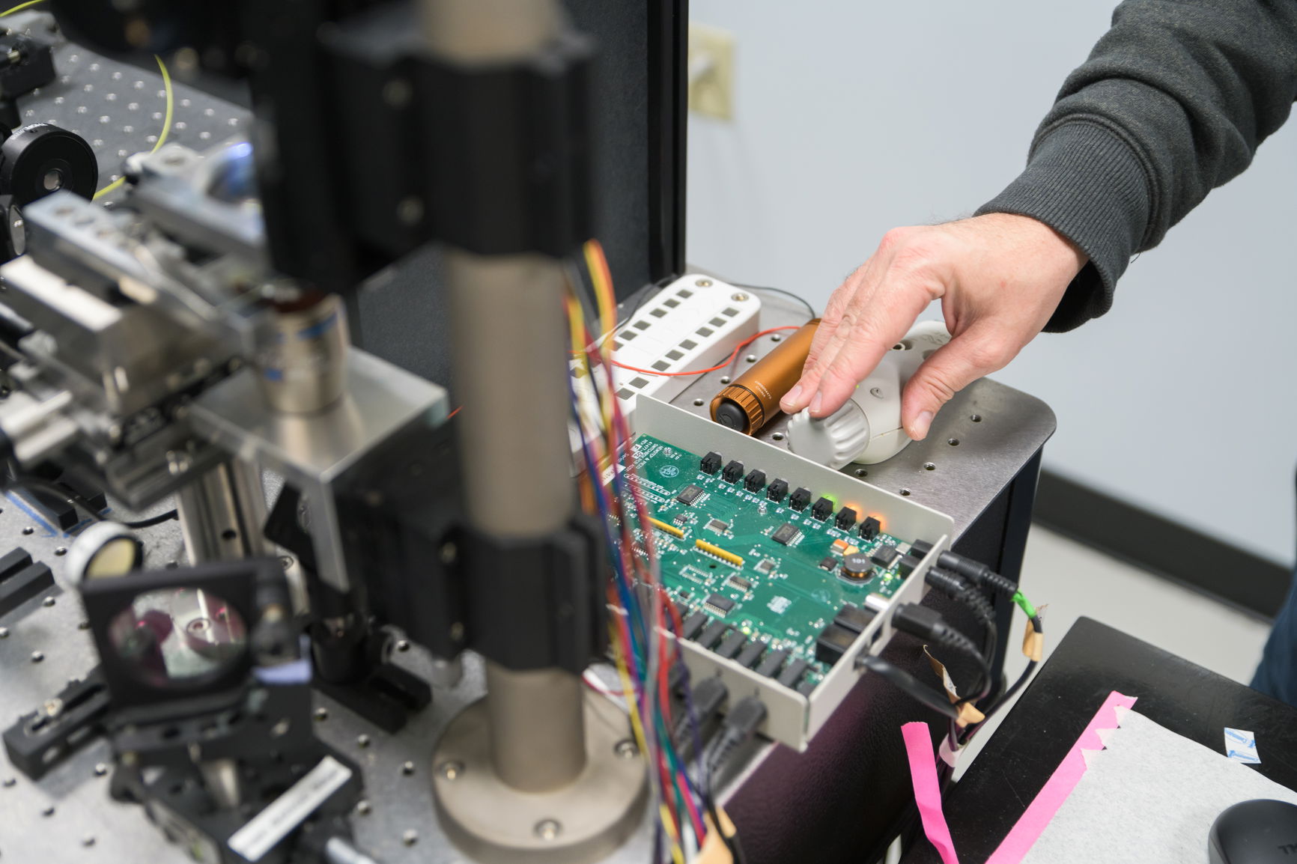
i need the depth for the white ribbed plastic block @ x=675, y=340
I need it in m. 1.069 m
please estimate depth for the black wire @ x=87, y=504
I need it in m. 0.932 m
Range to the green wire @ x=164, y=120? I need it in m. 1.105 m
